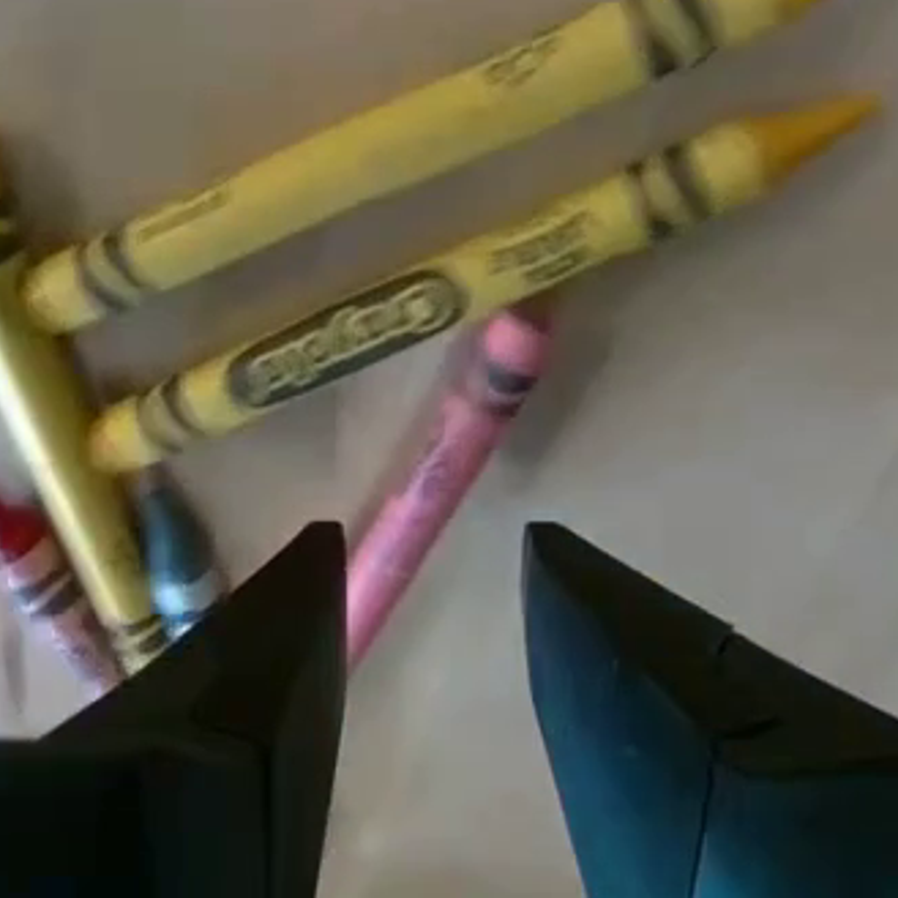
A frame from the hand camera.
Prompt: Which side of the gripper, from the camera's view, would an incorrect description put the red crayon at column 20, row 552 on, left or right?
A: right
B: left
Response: A

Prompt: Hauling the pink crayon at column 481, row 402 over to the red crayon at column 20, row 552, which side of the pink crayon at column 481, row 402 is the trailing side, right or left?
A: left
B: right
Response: B

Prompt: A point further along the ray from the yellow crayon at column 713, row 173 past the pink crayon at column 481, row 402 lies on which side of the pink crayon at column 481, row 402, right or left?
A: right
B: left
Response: B

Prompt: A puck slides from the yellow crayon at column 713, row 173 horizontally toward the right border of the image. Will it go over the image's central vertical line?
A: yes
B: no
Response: B

